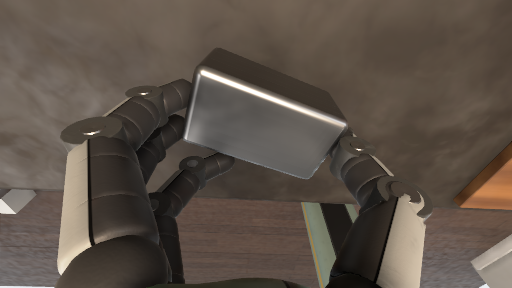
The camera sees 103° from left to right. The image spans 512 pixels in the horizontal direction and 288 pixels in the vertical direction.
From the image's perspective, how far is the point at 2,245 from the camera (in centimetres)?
211.8

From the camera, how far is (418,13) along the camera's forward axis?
154 mm

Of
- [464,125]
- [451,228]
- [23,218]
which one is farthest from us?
[451,228]

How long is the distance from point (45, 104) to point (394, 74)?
1.055 ft

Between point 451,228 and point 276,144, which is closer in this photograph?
point 276,144

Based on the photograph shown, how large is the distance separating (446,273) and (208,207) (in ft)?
10.33

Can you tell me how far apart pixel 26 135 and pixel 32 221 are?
99.87 inches

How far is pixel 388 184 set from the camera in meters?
0.09

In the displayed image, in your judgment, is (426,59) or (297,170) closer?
(297,170)

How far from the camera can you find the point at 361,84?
0.19 meters

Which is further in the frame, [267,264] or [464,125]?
[267,264]

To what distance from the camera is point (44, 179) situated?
0.26 meters

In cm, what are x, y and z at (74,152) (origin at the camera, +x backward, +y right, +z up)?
(-6.1, -5.3, -0.2)

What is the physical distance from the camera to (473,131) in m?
0.22

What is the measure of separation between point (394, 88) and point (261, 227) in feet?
6.45

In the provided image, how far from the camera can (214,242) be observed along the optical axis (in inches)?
83.46

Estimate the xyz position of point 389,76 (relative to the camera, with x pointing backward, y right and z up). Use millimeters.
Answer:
(-182, 118, 60)

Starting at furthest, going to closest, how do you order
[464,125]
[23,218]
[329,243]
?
[23,218], [329,243], [464,125]

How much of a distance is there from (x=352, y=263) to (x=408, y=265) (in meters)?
0.02

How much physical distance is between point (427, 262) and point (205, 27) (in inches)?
134.22

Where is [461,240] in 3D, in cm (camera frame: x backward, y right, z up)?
(-214.1, 212.8, -99.9)

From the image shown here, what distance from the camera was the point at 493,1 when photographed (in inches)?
5.91

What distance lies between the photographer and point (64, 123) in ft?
0.68
